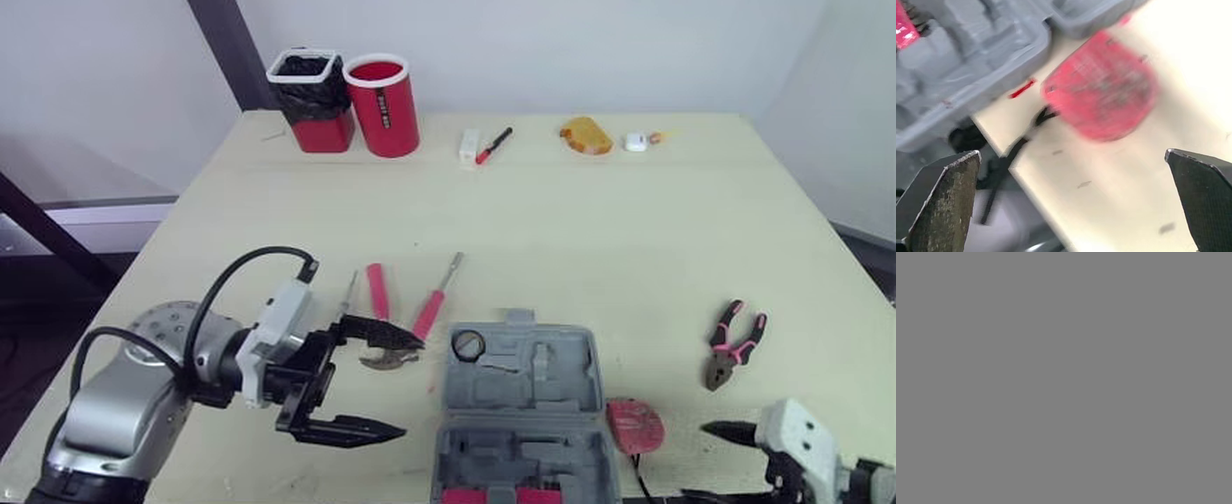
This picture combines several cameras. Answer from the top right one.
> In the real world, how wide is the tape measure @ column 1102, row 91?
5.8 cm or so.
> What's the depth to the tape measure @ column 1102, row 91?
Somewhere near 15.5 cm.
